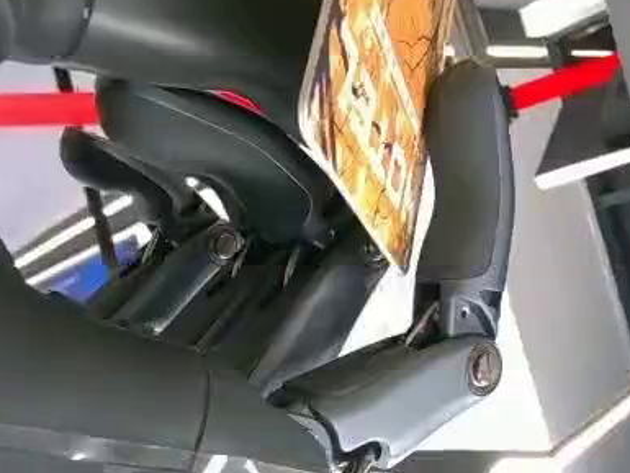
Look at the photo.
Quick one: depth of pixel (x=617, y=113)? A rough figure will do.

roughly 3ft

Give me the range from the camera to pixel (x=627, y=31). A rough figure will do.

roughly 3ft

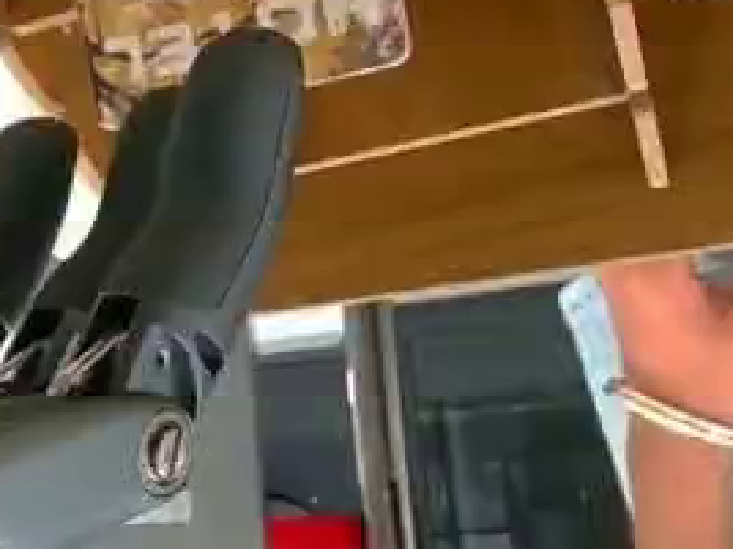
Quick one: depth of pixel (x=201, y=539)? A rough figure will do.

roughly 4ft

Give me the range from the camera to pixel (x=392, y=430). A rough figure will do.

roughly 5ft

